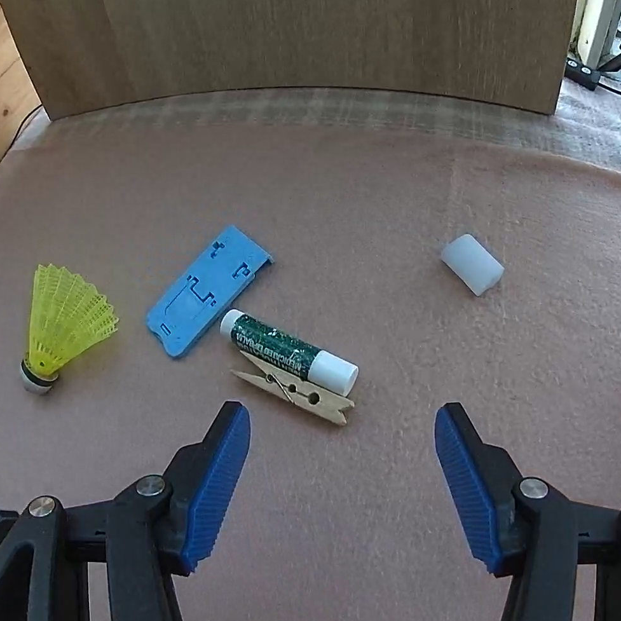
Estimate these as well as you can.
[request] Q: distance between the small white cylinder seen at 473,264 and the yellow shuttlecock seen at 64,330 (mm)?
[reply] 229
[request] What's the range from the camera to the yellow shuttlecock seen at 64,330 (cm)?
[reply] 18.7
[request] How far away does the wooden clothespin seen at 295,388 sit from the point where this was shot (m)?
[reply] 0.176
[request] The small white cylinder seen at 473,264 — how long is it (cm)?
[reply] 3.1
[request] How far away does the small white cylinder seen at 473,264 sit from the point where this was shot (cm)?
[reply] 18.8
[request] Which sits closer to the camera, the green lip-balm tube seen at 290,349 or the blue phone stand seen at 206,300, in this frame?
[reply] green lip-balm tube
